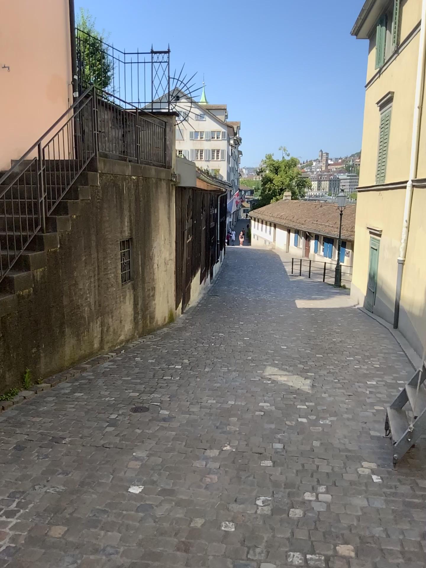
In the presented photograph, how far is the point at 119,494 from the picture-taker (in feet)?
9.26

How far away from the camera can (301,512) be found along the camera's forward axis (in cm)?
266

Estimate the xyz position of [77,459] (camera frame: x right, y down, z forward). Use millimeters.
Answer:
(-945, 1228, 3285)

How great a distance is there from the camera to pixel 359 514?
265 cm

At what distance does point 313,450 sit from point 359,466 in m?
0.36

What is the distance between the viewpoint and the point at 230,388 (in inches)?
197

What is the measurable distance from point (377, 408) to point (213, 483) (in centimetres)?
215

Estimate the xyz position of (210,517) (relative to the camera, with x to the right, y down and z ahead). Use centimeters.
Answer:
(-2, 129, 260)

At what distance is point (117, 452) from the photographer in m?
3.41

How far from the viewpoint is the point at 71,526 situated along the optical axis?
8.22ft

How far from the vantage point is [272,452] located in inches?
135

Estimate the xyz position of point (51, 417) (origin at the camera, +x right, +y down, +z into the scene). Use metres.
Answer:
(-1.41, 1.17, 4.10)

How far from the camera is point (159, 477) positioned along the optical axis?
10.00ft

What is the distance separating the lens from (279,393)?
4852mm

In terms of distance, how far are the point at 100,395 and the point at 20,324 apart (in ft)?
3.52
